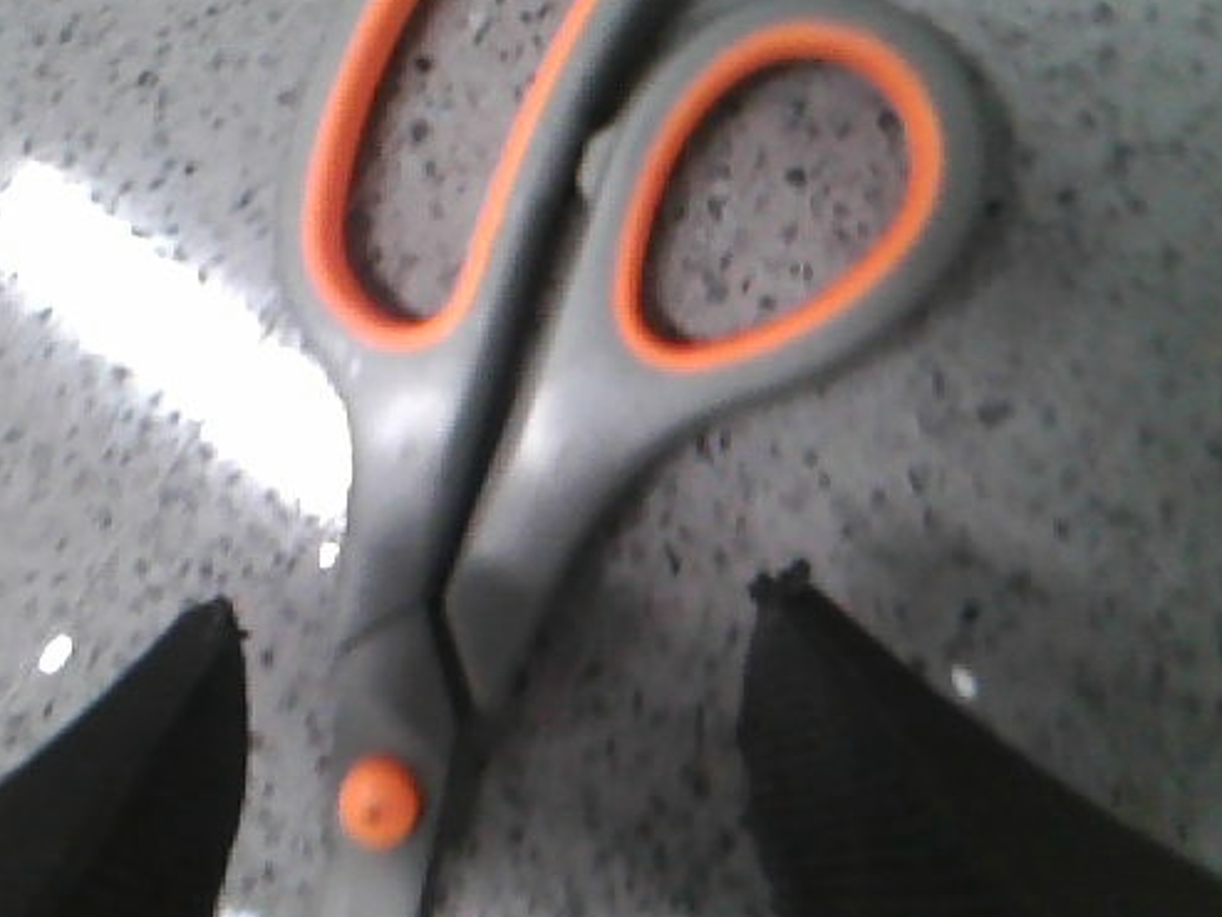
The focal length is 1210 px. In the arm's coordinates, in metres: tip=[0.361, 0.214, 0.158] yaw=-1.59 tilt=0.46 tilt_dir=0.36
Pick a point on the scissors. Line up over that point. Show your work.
Scissors: pixel (487, 472)
Spot straight below the gripper: (550, 636)
Offset right in the image ≈ -0.007 m
Offset up in the image ≈ 0.019 m
Image right, in the arm's axes = (cos(yaw), sin(yaw)) = (cos(-1.59), sin(-1.59)) = (-0.019, -1.000)
Image up, in the arm's axes = (-sin(yaw), cos(yaw)) = (1.000, -0.019)
Move = offset right × image right + offset up × image up = -0.007 × (-0.019, -1.000) + 0.019 × (1.000, -0.019) = (0.019, 0.007) m
Goal = tip + move = (0.361, 0.214) + (0.019, 0.007) = (0.380, 0.221) m
Distance to move = √(0.019² + 0.007²) = 0.02025 m
Lined up before moving (within 0.02 m)? 0.02025 ≥ 0.02, so no
